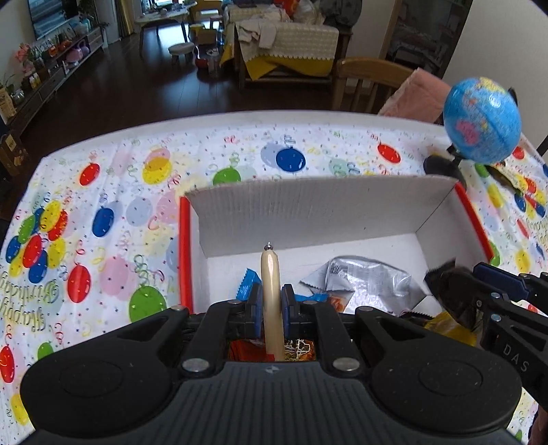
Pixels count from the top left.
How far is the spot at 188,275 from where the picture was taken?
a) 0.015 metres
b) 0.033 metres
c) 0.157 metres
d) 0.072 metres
c
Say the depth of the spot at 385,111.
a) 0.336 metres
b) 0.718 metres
b
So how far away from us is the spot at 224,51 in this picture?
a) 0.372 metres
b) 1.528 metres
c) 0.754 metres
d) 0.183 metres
b
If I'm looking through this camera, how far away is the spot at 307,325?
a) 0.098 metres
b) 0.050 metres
a
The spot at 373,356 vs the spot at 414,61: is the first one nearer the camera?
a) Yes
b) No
a
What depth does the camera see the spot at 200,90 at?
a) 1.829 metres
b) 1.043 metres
a
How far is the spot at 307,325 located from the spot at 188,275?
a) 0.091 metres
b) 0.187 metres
a
